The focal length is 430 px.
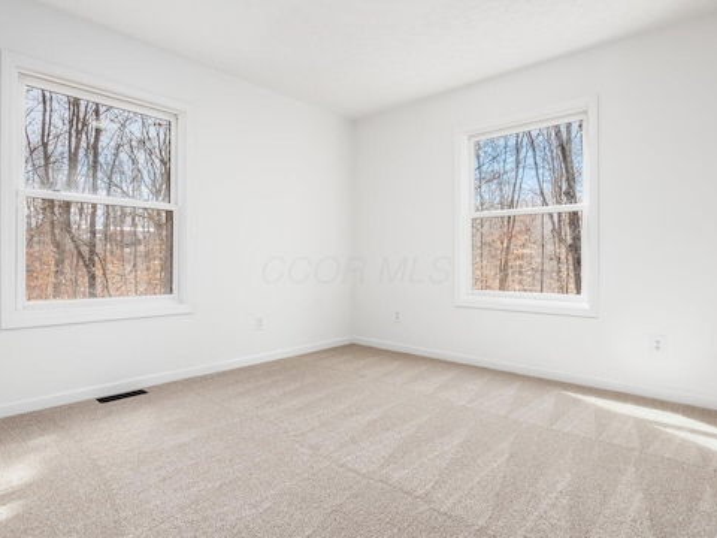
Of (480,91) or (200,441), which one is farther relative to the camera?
(480,91)

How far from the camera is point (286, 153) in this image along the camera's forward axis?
421 cm

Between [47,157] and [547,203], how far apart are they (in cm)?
374

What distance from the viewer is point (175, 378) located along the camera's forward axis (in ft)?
11.1

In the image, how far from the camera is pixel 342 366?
12.6ft

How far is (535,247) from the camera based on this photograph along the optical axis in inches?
146

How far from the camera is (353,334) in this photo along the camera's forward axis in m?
4.92

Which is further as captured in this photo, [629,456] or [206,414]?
[206,414]

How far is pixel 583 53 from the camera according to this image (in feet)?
10.7

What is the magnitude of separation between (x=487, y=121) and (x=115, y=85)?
296cm

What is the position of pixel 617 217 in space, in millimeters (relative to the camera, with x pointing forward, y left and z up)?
(3154, -1888, 376)

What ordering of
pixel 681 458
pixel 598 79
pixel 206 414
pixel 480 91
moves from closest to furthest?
pixel 681 458 < pixel 206 414 < pixel 598 79 < pixel 480 91

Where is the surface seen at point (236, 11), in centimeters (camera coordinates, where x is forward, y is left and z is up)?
(276, 78, 166)

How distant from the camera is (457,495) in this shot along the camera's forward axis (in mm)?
1749

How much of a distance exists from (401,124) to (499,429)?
3.16 metres

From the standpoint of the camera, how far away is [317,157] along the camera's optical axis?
4.54 m

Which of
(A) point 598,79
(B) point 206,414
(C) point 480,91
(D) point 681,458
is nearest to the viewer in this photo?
(D) point 681,458

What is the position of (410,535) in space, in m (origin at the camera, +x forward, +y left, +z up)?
(1.49, -0.18, -0.92)

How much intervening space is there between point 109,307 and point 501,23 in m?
3.35

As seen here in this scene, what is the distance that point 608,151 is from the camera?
125 inches

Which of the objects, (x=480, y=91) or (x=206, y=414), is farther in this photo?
(x=480, y=91)

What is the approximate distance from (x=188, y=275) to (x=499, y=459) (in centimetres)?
262

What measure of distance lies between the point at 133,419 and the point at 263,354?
1.52 metres
